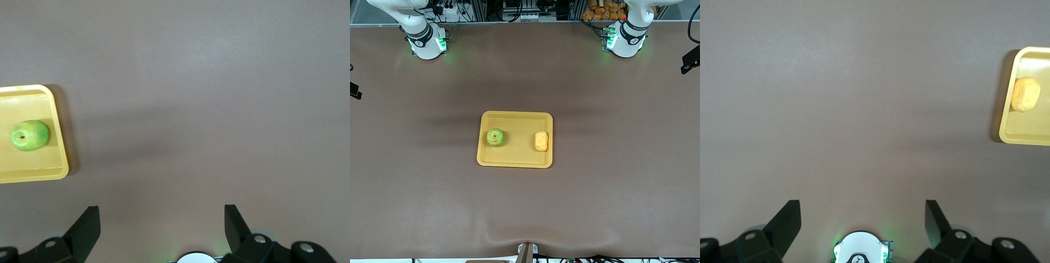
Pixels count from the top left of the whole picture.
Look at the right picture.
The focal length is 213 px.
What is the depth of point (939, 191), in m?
0.684
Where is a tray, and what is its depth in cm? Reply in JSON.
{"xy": [1028, 137], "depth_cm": 63.0}
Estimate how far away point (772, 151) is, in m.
0.665
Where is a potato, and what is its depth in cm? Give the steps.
Location: (1026, 94)
Opposite edges: (1021, 111), (1030, 77)
Size in pixels = sqrt((1030 - 1021)^2 + (111 - 77)^2) = 35 px
Actual size: about 9.4 cm
Depth = focal length * actual size / size in pixels = 213 * 9.4 / 35 = 57.2 cm
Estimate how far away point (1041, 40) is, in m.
0.567
